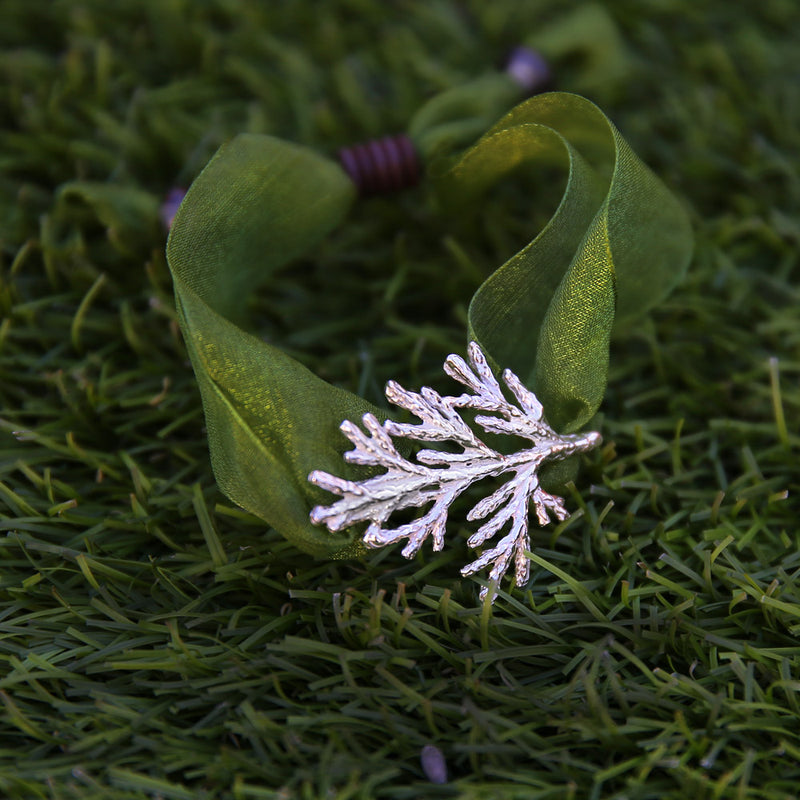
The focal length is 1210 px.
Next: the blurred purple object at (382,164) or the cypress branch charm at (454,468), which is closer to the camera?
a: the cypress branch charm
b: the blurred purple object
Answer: a
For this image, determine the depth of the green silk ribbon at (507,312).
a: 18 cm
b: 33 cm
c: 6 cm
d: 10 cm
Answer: a
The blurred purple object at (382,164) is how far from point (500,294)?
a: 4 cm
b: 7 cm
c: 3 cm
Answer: a
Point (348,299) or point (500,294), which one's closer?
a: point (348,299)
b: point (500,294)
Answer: b
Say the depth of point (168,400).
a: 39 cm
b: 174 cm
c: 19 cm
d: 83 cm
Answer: c
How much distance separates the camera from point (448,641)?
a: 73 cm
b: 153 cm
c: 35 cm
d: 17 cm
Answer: d
